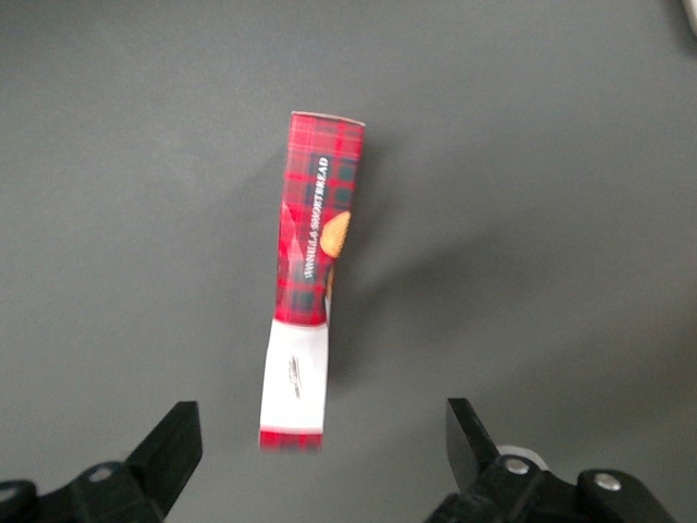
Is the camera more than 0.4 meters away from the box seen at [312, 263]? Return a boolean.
False

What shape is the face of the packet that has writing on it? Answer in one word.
Rectangular

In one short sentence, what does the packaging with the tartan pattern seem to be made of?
It seems to be made of thin printed cardboard.

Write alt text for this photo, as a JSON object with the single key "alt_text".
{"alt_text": "A narrow red tartan and white shortbread box on a plain grey surface, with two black gripper fingers at the bottom of the view."}

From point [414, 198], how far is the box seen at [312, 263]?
0.126 meters

